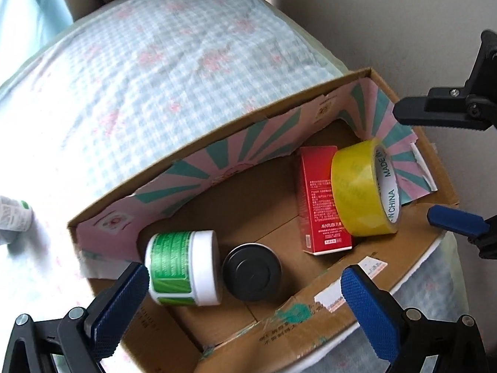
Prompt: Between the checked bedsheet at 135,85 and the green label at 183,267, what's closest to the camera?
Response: The green label.

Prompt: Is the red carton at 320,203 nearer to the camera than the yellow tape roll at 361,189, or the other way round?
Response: The yellow tape roll.

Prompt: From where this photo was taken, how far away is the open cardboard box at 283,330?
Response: 0.169 m.

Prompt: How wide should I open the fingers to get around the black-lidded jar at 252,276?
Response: 0.054 m.

